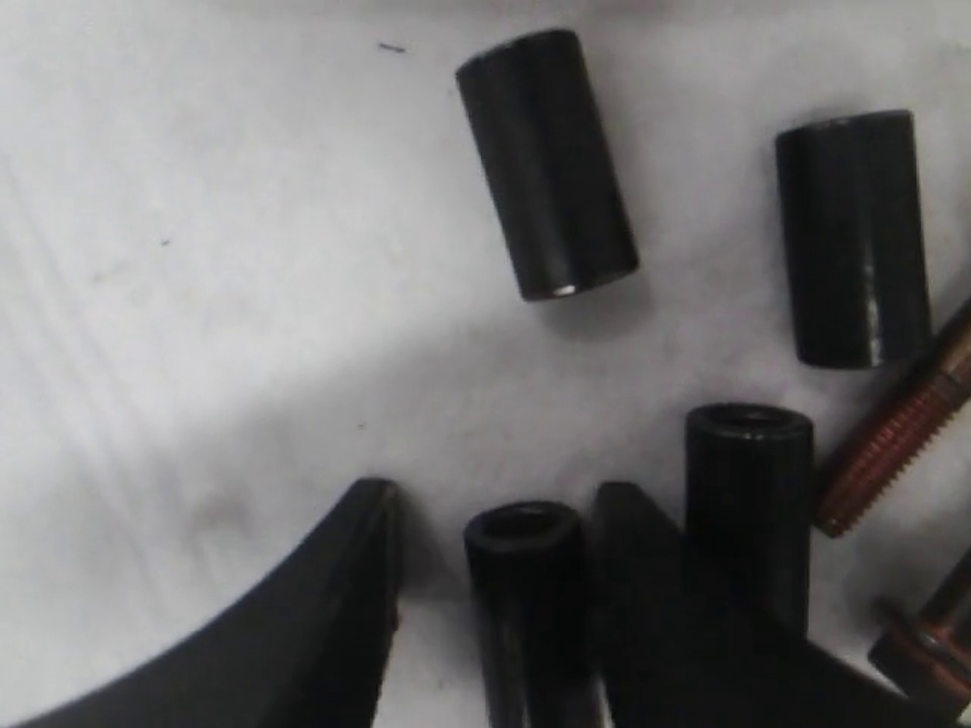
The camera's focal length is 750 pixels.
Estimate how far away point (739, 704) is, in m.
0.063
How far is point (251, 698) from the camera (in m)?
0.061
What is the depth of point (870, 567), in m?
0.116
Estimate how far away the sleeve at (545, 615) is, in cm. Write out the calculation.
Actual span ≈ 1.6 cm
Opposite edges: (479, 623), (590, 611)
Span in the image = √((590 - 479)² + (623 - 611)²) = 112 px
Distance = focal length × actual span / span in the image = 750 × 1.6 / 112 = 10.7 cm
